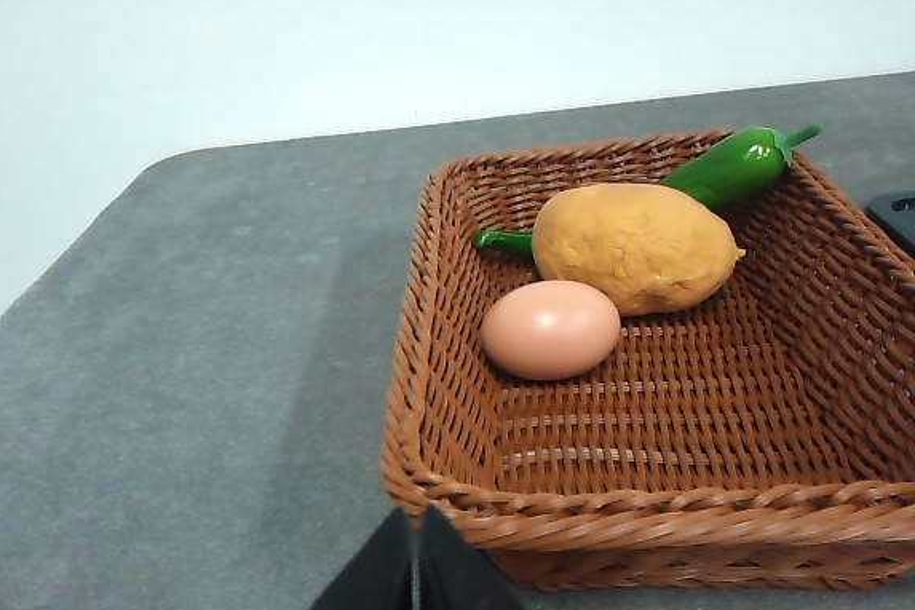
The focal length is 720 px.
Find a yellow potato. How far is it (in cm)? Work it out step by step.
Location: (644, 241)
Endpoints: (532, 249), (738, 249)
Size in pixels = 738 - 532 = 206 px
Physical size ≈ 9.2 cm
Depth = focal length · physical size / size in pixels = 720 · 9.2 / 206 = 32.2 cm
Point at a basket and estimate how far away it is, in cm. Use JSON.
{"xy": [735, 449], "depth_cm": 27.8}
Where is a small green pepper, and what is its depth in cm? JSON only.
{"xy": [752, 157], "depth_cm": 35.9}
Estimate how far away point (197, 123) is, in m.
0.691
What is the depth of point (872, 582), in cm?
23.1
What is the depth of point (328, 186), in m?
0.611
